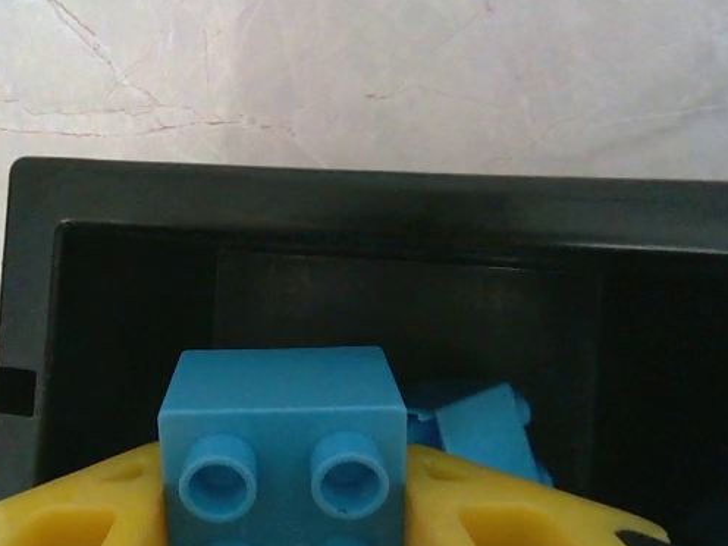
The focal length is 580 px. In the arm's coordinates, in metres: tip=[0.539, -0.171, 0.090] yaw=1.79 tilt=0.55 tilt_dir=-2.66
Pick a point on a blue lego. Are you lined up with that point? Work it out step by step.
Blue lego: pixel (279, 468)
Where the gripper would land: (285, 475)
Gap right in the image ≈ 0.002 m
Gap up in the image ≈ 0.006 m
Image right, in the arm's axes = (cos(yaw), sin(yaw)) = (cos(1.79), sin(1.79)) = (-0.217, 0.976)
Image up, in the arm's axes = (-sin(yaw), cos(yaw)) = (-0.976, -0.217)
Move = gap right × image right + gap up × image up = 0.002 × (-0.217, 0.976) + 0.006 × (-0.976, -0.217) = (-0.006, 0.001) m
New position = tip + move = (0.539, -0.171) + (-0.006, 0.001) = (0.533, -0.170) m
Distance to move = √((-0.006)² + 0.001²) = 0.006 m
Lined up (within 0.02 m)? 0.006 < 0.02, so yes
